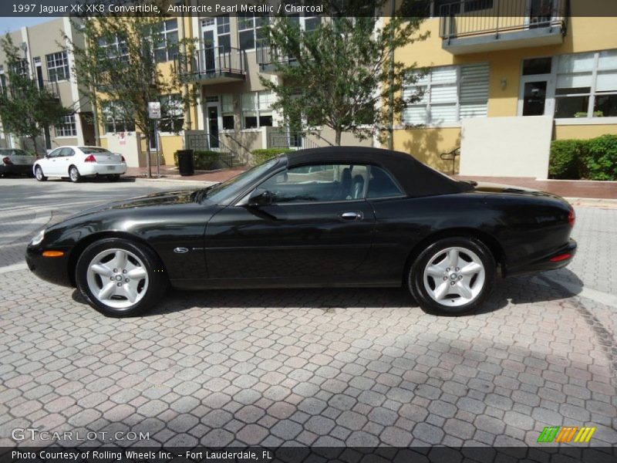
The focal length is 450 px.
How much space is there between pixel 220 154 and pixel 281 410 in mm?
21166

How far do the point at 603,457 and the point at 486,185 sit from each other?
2.94 meters

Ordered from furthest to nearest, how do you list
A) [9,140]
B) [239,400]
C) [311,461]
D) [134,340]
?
[9,140]
[134,340]
[239,400]
[311,461]

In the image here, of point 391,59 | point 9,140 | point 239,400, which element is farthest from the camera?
point 9,140

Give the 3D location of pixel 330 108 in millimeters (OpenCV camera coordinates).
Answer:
(671, -3754, 13820)

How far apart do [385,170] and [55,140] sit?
34915mm

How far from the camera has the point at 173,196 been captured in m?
4.77

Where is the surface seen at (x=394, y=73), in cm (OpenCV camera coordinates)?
(271, -498, 1429)

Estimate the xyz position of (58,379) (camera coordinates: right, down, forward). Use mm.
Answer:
(-1713, 1011, 3100)

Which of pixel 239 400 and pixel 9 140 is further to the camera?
pixel 9 140

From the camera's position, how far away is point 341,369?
10.4 feet

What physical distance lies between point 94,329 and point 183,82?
18378mm

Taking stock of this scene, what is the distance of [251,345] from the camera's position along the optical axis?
11.6 feet

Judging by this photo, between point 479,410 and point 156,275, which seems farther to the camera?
point 156,275

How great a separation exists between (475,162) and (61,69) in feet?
96.0

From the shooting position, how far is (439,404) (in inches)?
109

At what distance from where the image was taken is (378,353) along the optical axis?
3398 millimetres

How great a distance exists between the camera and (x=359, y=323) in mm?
3934

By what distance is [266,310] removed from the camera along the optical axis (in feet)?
13.9

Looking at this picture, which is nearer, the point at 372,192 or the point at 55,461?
the point at 55,461

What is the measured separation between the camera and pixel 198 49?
77.8ft

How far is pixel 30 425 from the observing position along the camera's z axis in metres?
2.61

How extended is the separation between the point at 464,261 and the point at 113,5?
64.8ft
